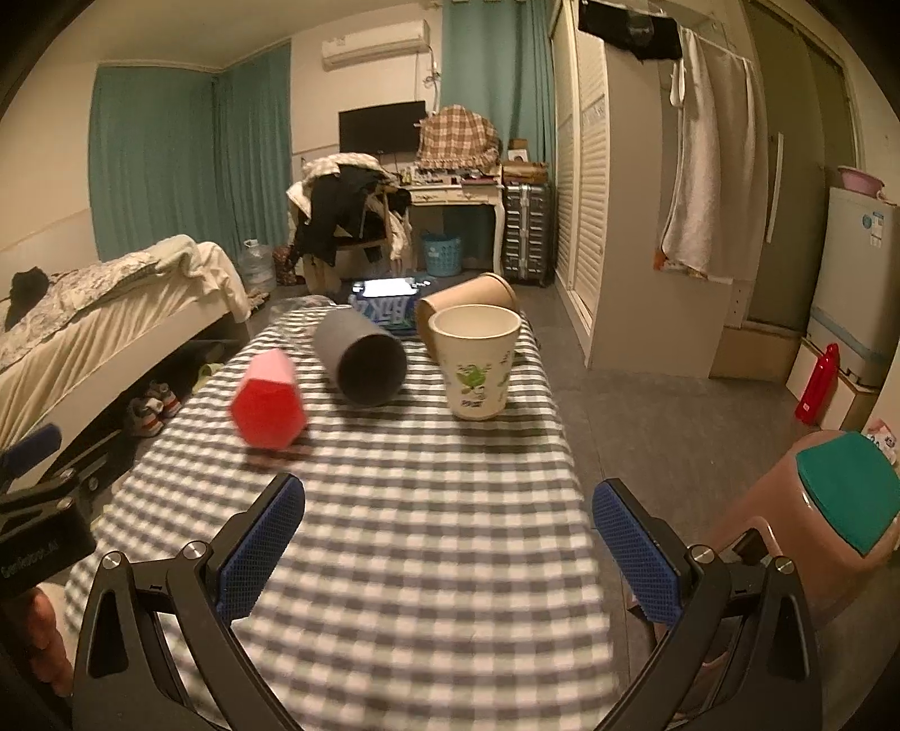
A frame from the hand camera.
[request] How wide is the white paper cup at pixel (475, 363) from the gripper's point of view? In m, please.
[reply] 0.057 m
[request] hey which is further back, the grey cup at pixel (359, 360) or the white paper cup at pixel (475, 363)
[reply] The grey cup
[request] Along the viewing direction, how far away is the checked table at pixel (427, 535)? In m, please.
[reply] 0.197 m
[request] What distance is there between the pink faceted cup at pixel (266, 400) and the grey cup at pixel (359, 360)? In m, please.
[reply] 0.106 m
